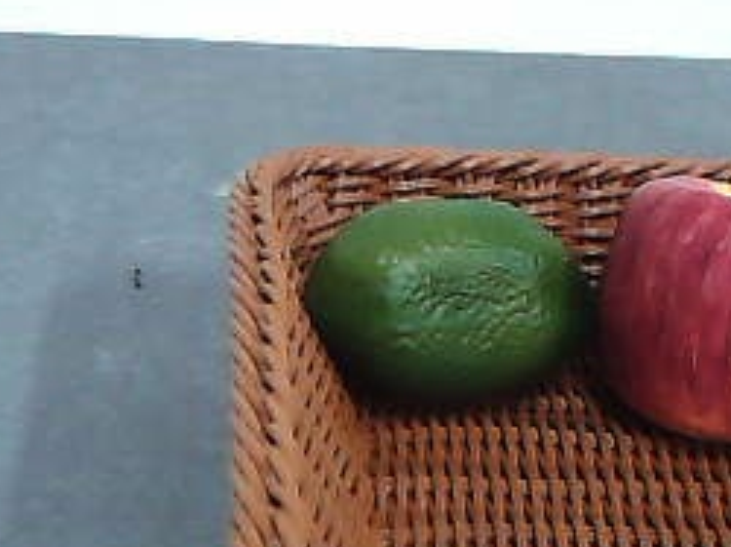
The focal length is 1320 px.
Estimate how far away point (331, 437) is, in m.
0.33
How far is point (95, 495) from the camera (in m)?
0.36
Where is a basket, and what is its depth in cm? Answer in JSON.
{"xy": [381, 519], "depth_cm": 33.7}
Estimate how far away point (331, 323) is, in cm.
36.1
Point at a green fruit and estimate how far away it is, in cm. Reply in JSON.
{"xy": [440, 299], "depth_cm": 35.4}
